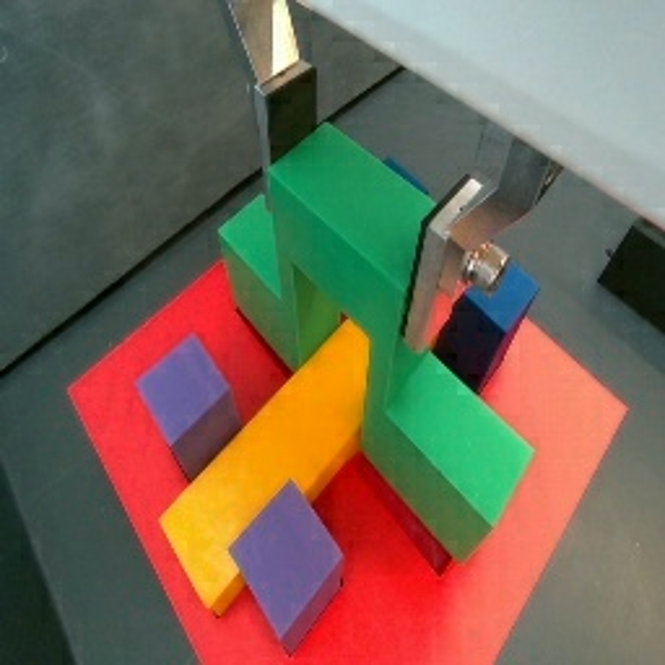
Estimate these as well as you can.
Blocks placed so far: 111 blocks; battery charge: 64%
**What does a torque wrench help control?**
It helps control how tightly a nut or bolt is fastened.

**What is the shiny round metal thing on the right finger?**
It looks like the head of a screw or bolt.

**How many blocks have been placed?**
111 blocks have been placed so far.

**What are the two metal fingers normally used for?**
They are normally used for gripping and holding objects.

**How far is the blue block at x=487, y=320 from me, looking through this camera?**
7.5in.

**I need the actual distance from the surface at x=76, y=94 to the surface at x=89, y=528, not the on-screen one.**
9.5in.

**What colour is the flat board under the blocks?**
The board is red.

